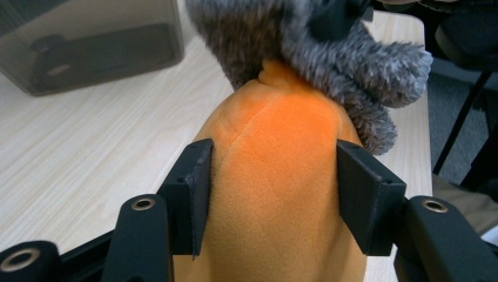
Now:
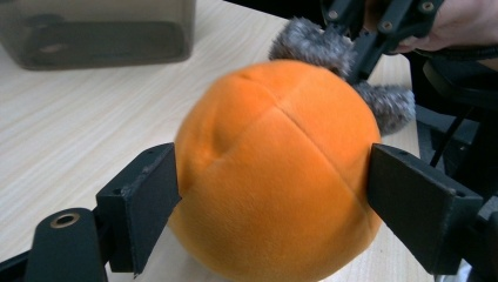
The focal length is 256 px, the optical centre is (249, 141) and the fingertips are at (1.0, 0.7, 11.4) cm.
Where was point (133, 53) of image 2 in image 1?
[127, 64]
